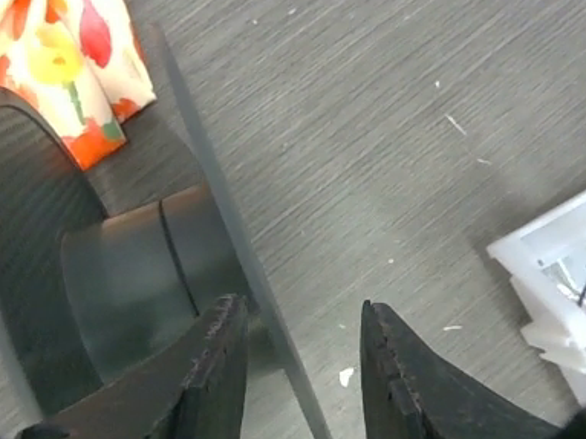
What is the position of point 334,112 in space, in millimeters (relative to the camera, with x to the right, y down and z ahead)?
(23, -60, 370)

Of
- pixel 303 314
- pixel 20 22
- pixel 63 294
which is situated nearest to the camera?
pixel 63 294

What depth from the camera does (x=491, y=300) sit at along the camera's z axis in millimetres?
368

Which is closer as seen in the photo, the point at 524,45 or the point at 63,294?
the point at 63,294

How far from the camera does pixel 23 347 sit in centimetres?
17.2

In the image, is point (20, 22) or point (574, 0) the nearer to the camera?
point (20, 22)

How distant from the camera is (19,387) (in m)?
0.17

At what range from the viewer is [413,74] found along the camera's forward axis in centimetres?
37.4

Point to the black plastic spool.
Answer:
(123, 274)

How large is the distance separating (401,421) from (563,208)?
28.8 cm

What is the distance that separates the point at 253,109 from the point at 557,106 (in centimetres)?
17.5

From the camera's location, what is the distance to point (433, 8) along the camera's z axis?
1.235 ft

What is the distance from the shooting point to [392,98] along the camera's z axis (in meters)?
0.37

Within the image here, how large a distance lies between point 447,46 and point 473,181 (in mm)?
78

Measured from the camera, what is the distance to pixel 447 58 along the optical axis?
37.5 cm

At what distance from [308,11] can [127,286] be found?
0.21 meters

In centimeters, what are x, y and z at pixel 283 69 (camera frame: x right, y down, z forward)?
(-0.5, -8.3, 37.0)

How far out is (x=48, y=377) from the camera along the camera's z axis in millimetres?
178
